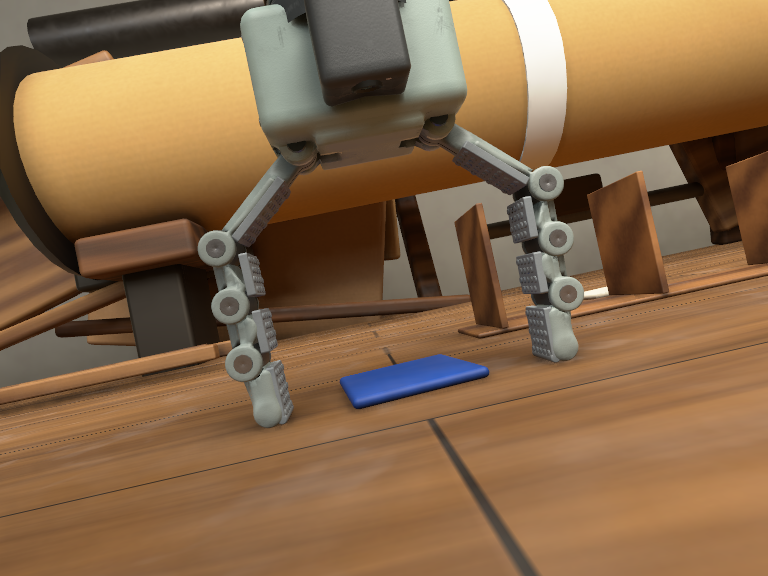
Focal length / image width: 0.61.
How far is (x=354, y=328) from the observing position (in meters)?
0.853

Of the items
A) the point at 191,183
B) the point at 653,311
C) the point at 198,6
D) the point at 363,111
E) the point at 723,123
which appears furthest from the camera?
the point at 198,6

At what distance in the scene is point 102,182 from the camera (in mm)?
682

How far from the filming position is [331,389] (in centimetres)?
25.8

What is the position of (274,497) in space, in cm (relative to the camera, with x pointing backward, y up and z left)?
(-11.8, -5.1, 2.7)

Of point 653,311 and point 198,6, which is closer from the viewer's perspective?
point 653,311

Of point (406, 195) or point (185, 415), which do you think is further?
point (406, 195)

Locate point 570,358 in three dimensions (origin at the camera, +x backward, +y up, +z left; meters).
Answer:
(-0.204, -0.030, -0.079)

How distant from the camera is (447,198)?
1930 millimetres

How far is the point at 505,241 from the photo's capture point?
6.357ft

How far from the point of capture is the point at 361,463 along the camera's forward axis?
0.423 feet

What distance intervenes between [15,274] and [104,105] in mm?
496

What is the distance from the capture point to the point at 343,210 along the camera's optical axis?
1.041 meters

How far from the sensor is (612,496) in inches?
3.31

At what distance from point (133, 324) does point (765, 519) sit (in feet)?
2.625

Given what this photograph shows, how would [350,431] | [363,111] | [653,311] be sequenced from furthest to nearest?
1. [653,311]
2. [363,111]
3. [350,431]

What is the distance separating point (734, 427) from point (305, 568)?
0.092m

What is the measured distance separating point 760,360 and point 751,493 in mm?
91

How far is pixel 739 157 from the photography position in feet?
3.619

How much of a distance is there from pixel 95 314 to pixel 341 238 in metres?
0.538

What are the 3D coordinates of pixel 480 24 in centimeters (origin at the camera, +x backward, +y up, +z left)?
(-71.0, 39.0, -14.3)

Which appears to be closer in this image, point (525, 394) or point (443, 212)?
point (525, 394)

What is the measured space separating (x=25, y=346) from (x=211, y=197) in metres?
1.590
